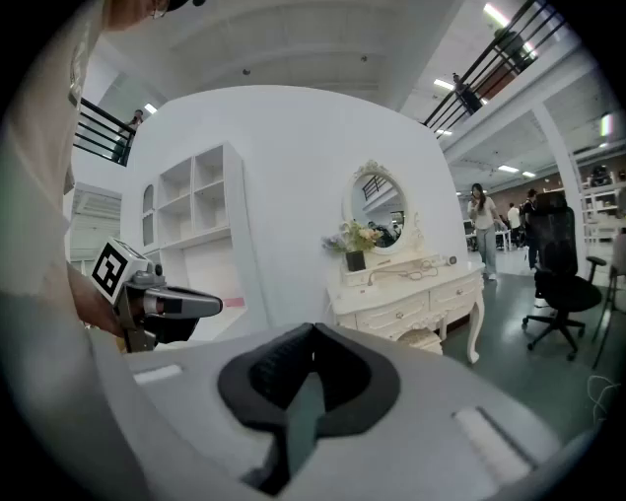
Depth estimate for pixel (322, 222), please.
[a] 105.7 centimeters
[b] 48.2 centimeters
a
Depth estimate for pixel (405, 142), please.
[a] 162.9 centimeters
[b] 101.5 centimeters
b
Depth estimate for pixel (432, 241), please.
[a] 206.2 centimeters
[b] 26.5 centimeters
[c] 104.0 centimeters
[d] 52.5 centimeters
c
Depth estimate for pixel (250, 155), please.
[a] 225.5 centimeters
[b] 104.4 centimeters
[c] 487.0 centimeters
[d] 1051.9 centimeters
b
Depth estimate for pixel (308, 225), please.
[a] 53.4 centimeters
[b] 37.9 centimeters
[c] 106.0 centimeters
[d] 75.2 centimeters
c
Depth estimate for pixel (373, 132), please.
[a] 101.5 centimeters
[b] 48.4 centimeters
a
